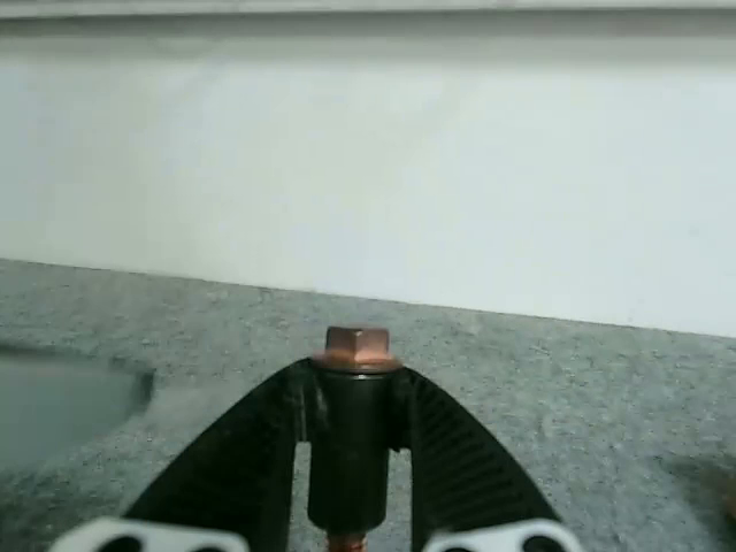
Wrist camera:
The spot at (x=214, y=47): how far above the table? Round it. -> 0.21 m
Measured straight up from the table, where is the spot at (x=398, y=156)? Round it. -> 0.13 m
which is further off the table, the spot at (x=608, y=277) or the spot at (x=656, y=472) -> the spot at (x=608, y=277)
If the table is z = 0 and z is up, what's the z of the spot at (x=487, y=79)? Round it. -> 0.19 m
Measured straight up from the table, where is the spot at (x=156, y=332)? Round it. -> 0.00 m
